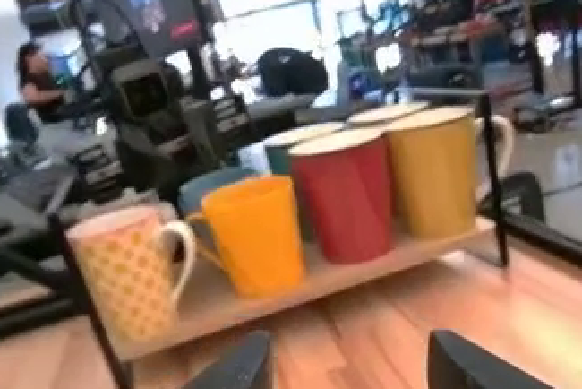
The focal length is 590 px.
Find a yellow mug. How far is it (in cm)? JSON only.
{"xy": [248, 214], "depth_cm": 52.2}
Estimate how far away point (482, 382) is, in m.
0.082
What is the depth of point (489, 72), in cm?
496.1
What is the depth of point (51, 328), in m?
0.732
